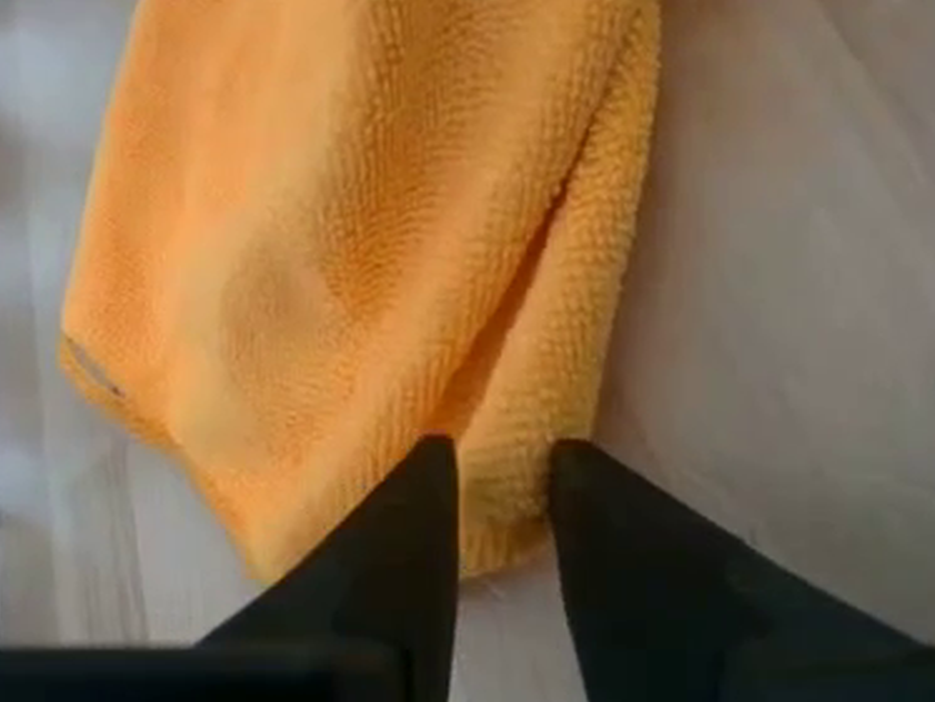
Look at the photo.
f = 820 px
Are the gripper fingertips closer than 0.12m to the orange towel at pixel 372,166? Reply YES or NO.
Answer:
YES
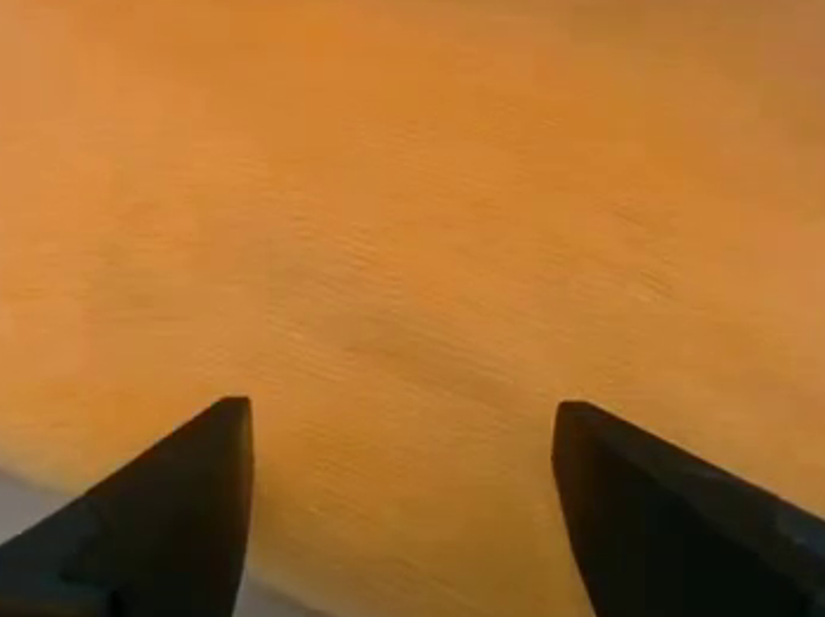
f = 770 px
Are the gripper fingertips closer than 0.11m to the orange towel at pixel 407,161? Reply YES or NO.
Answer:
YES
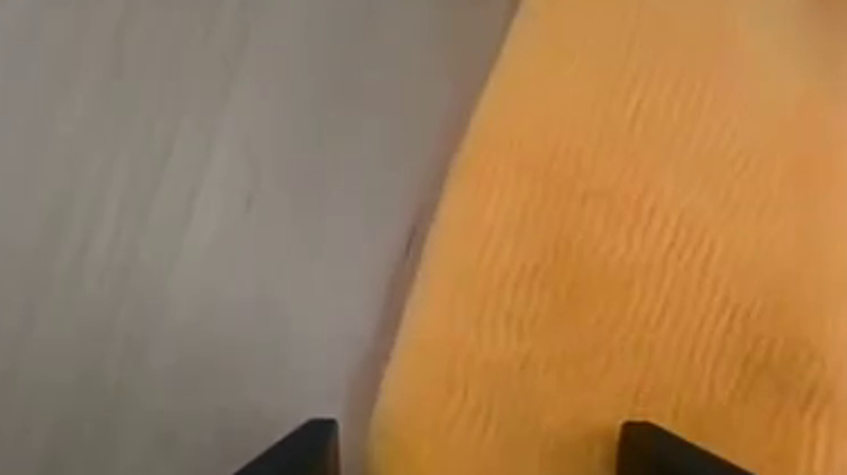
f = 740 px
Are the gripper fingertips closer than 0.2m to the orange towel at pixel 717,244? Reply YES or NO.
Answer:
YES
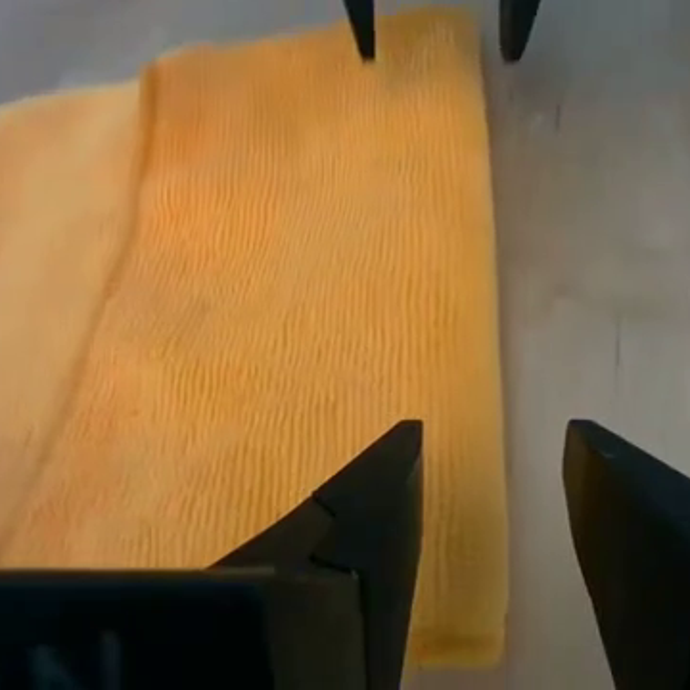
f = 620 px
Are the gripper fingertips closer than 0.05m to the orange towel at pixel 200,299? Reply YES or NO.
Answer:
NO
